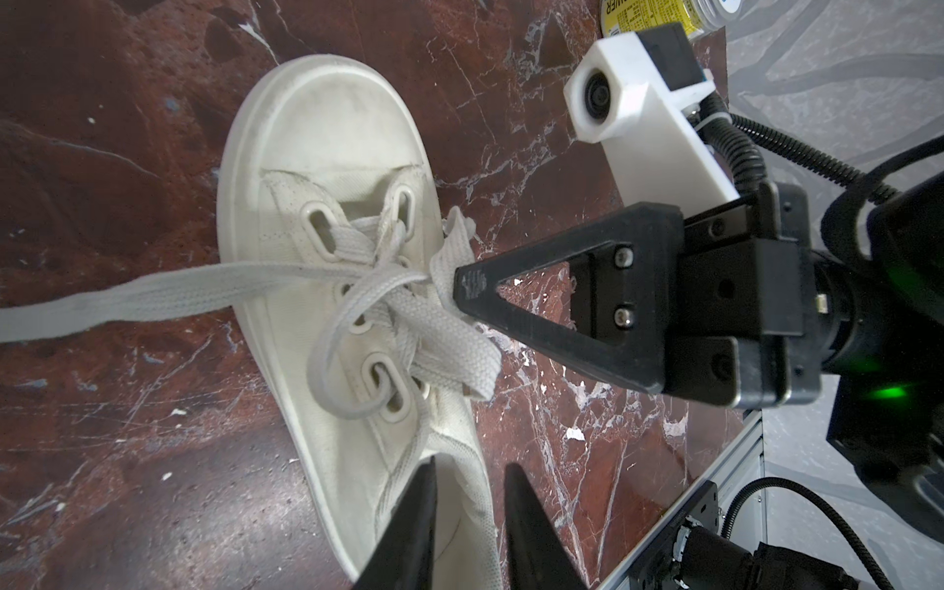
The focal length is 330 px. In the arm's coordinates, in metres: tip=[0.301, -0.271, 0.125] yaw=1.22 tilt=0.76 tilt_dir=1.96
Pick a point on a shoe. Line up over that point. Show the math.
Shoe: pixel (332, 277)
Going straight down, the gripper lands at: (426, 453)
Error right in the image ≈ -0.023 m
Error up in the image ≈ 0.057 m
Image right, in the arm's axes = (cos(yaw), sin(yaw)) = (cos(1.22), sin(1.22)) = (0.344, 0.939)
Image up, in the arm's axes = (-sin(yaw), cos(yaw)) = (-0.939, 0.344)
Move = error right × image right + error up × image up = -0.023 × (0.344, 0.939) + 0.057 × (-0.939, 0.344) = (-0.061, -0.002) m
New position = tip + move = (0.301, -0.271) + (-0.061, -0.002) = (0.240, -0.273) m
Length of the move = √((-0.061)² + (-0.002)²) = 0.061 m
Already lined up (within 0.02 m)? 0.061 ≥ 0.02, so no
